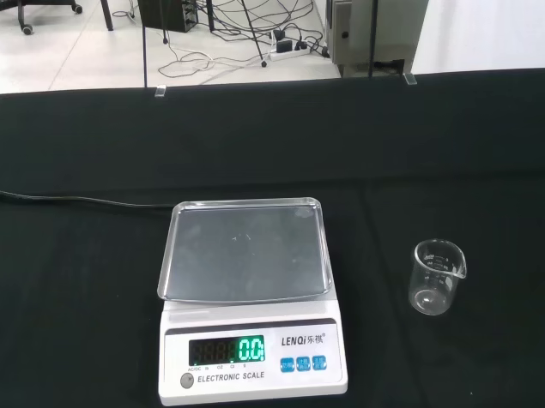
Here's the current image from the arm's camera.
Q: When you look at this picture and think about how far things are from the camera, which would you say is nearer, the surface at (369, 51) or the surface at (234, 353)?
A: The surface at (234, 353).
Q: i need the depth for the scale at (249, 294)
No need to be exact. Don't use digits.
A: Five hundred fifty-seven millimetres.
Q: What distance separates the surface at (469, 324) from the camera? No need to be exact. Don't use digits.
A: Six hundred four millimetres.
Q: Is it the surface at (65, 59) or the surface at (97, 258) that's farther from the camera?
A: The surface at (65, 59).
Q: Roughly how far is the surface at (65, 59) from the scale at (249, 294) in the actual scene? No need to be exact. Don't use digits.
A: Two thousand six hundred sixty-four millimetres.
Q: The surface at (472, 162) is less than 1600 millimetres from camera, true? Return a boolean.
A: True
Q: What's the camera's distance to the surface at (453, 165)? No need to be exact. Don't use digits.
A: Eight hundred thirty-five millimetres.
Q: Estimate the true distance between the surface at (234, 353) and the surface at (369, 51). No need to be exact. Don't use digits.
A: Two thousand twenty-three millimetres.
